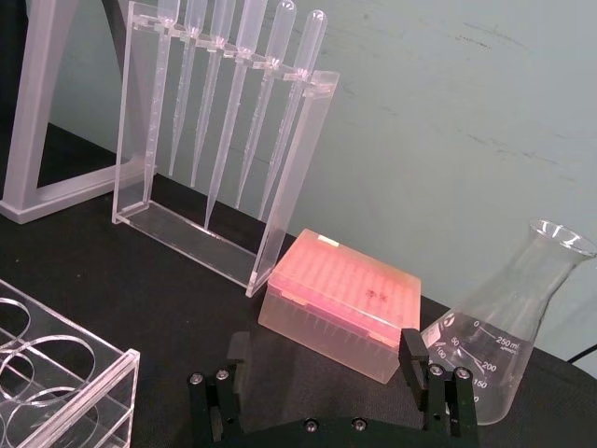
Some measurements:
Which is closer: the spot at pixel x=409, y=368, the spot at pixel x=305, y=369?
spot at pixel x=409, y=368

Distance from camera: which is greater, the spot at pixel x=419, y=97 or the spot at pixel x=363, y=385?
spot at pixel x=419, y=97

Find the depth of the spot at pixel x=379, y=66. Use cm.
59.1

I want to know how far the spot at pixel x=286, y=314 is from the camera. Use cm.
28.1

